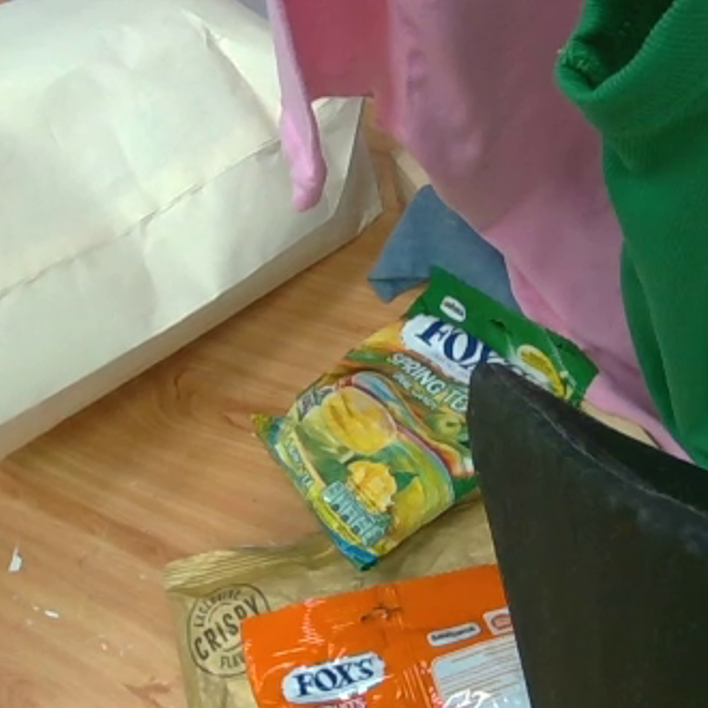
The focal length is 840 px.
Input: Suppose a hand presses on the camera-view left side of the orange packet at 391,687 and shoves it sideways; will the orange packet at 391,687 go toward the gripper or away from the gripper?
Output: Away from the gripper.
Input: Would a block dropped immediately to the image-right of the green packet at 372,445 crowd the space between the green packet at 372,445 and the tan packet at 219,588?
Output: No.
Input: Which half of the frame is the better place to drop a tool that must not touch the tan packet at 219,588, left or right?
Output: Right.
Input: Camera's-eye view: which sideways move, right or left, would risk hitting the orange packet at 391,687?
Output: Right.
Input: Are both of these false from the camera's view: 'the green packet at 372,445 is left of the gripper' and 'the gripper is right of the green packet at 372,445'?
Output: Yes.
